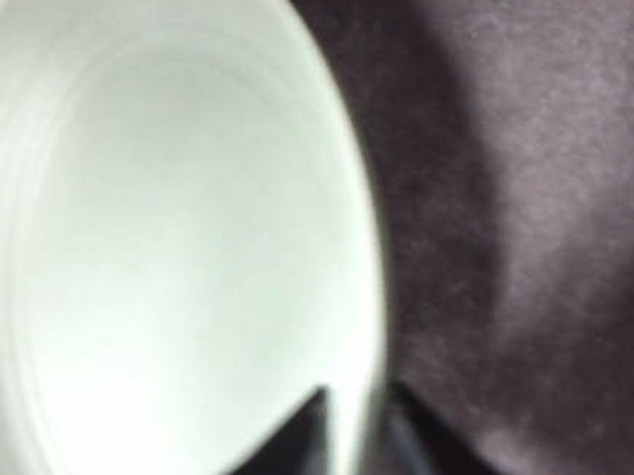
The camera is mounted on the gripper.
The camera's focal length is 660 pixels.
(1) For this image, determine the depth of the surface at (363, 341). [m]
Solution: 0.147 m.
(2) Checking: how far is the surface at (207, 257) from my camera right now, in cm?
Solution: 18.5 cm.
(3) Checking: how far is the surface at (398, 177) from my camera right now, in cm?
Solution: 14.8 cm.
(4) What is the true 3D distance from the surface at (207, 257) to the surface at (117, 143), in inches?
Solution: 2.2 in.
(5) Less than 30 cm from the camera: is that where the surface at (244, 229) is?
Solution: Yes.
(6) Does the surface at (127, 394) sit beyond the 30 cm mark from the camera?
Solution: No.
